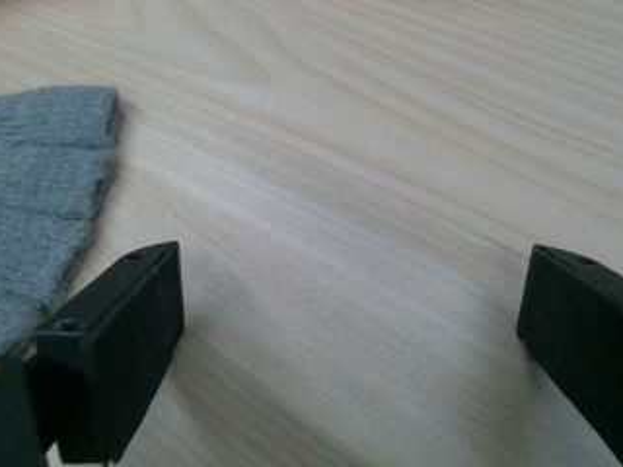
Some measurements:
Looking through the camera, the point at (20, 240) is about 0.115 m away.
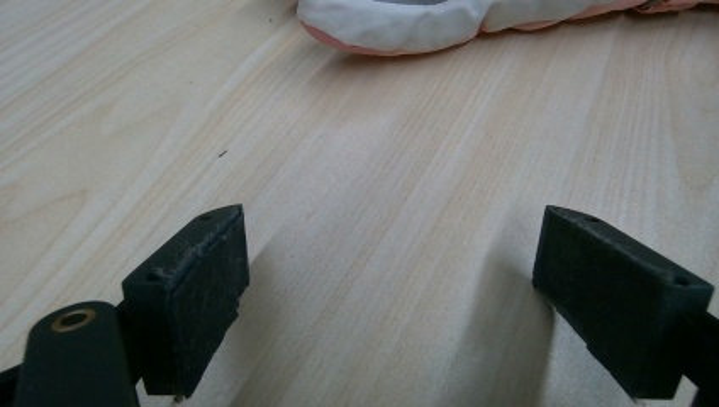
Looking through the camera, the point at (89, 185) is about 0.117 m away.
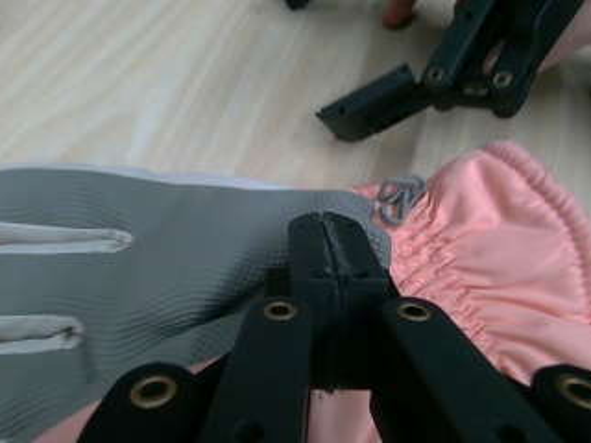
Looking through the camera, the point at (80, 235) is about 0.121 m away.
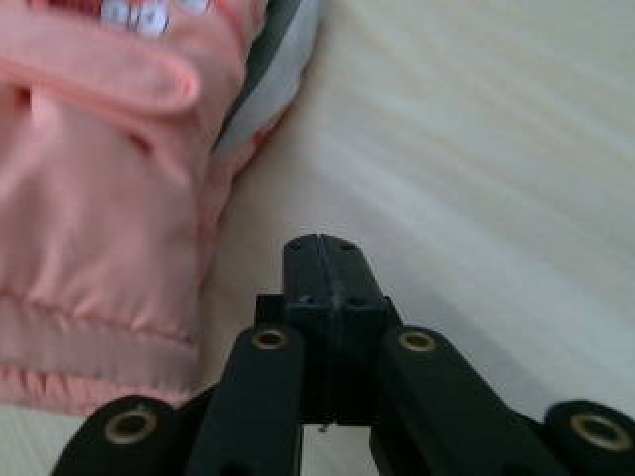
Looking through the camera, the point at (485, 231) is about 0.147 m away.
